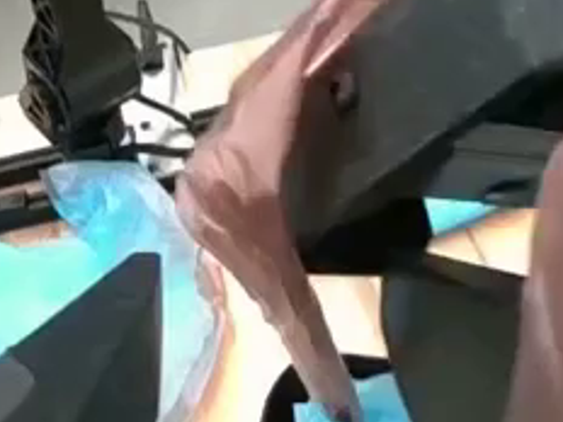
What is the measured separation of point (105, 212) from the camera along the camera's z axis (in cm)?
58.8

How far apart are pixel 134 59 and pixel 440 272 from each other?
1.583 ft

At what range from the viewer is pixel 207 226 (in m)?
0.108

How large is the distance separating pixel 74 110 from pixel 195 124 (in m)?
0.161

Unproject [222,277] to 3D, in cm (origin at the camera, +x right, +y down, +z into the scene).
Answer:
(-4.6, 4.9, 59.0)

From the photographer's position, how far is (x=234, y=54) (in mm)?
782

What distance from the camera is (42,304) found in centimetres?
53.5

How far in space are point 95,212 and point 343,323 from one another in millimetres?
202

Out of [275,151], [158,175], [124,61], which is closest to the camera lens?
[275,151]

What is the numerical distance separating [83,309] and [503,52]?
50 mm

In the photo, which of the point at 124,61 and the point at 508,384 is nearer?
the point at 508,384

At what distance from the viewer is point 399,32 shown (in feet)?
0.258

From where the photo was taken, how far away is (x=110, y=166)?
0.597 metres

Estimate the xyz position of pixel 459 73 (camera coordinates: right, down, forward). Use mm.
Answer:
(16, -12, 72)

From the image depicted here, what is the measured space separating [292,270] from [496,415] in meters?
0.032

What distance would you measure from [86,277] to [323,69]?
0.514 metres

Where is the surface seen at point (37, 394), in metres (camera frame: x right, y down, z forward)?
(-0.021, 0.015, 0.065)

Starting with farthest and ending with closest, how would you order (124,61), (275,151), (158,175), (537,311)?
(158,175) → (124,61) → (275,151) → (537,311)

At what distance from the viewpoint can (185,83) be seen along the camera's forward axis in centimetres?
75.3

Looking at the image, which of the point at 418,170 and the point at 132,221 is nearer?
the point at 418,170

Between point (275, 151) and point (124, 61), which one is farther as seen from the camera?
point (124, 61)

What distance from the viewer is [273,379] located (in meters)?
0.536

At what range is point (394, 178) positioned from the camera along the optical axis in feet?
0.271
